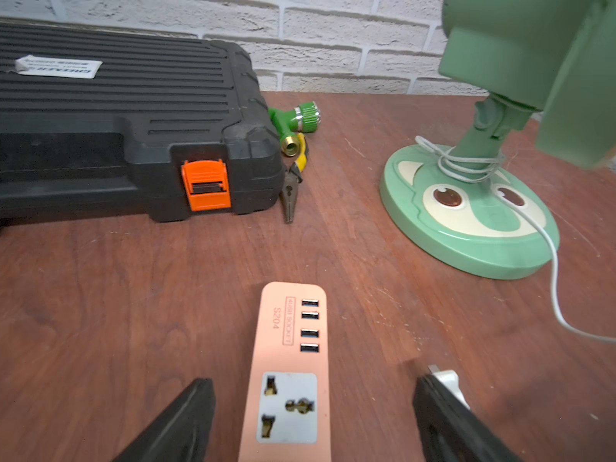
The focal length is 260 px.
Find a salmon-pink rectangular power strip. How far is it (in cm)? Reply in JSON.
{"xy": [287, 406], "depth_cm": 14.8}
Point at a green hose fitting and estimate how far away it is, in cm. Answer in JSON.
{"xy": [295, 121], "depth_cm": 37.8}
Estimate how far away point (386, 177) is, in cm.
32.3
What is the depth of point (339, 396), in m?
0.180
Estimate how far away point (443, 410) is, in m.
0.073
